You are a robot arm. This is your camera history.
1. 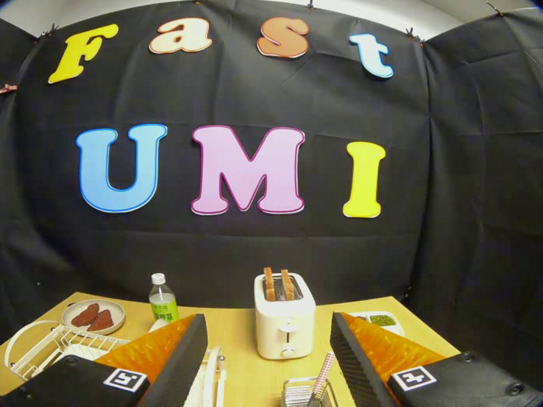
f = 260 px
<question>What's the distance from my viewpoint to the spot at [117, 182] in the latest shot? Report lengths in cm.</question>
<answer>70.6 centimeters</answer>
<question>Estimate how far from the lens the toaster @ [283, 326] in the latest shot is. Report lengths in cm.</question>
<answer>43.3 centimeters</answer>
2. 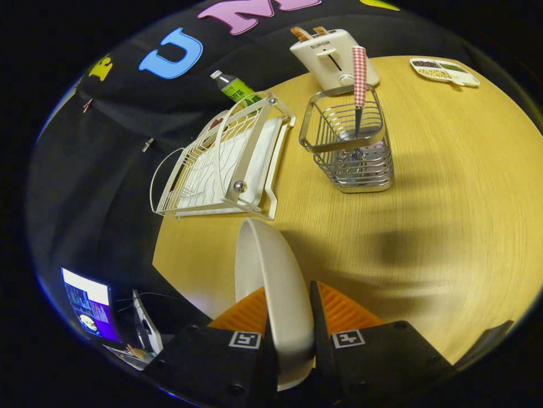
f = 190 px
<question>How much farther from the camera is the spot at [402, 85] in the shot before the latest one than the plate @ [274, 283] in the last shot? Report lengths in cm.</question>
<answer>76.7 centimeters</answer>
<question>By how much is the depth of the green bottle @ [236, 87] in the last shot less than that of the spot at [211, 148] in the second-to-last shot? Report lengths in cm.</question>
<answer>37.0 centimeters</answer>
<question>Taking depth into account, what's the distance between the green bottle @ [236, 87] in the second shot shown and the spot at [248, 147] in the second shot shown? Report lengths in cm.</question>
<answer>29.5 centimeters</answer>
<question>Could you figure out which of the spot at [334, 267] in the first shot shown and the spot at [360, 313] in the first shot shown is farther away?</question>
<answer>the spot at [334, 267] in the first shot shown</answer>
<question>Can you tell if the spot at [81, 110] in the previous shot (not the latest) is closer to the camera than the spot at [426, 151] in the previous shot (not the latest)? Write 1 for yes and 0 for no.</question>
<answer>1</answer>
